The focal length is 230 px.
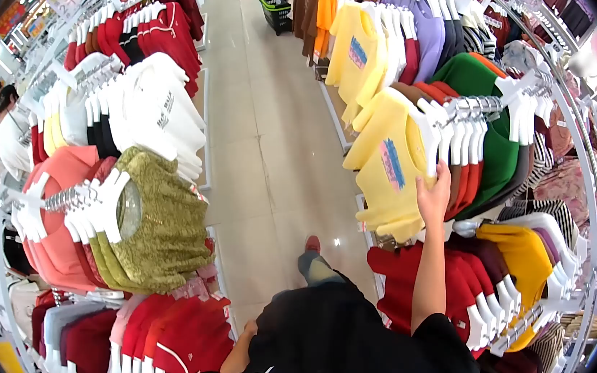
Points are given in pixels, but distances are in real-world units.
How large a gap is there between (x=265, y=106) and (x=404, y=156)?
147.0cm

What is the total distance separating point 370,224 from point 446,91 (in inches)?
24.88

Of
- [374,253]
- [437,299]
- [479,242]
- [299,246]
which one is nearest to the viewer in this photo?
[437,299]

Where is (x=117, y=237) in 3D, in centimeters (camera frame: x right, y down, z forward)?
(-46.8, 13.4, 42.8)

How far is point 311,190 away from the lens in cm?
159.3

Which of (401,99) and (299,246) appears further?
(299,246)

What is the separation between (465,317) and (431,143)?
47.5 cm

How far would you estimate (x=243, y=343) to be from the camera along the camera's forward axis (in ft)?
1.61

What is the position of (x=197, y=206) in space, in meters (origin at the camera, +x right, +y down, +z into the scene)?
(-0.473, 0.096, 0.979)

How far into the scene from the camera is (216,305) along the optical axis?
0.84m

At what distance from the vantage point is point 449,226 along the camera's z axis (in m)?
0.69

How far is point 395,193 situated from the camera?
27.72 inches

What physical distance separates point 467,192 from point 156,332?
37.52 inches

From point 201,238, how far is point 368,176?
80.5cm

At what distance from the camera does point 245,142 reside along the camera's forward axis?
1707 mm

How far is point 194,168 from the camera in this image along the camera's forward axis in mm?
1012

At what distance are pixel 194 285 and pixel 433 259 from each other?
1390 millimetres

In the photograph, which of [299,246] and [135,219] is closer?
[135,219]

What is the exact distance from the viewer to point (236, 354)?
44.0cm

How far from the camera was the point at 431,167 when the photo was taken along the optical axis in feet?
1.55

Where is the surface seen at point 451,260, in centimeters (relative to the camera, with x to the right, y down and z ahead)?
(41.1, 19.9, 47.5)

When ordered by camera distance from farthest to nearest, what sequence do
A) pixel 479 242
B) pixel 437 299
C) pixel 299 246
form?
pixel 299 246 → pixel 479 242 → pixel 437 299
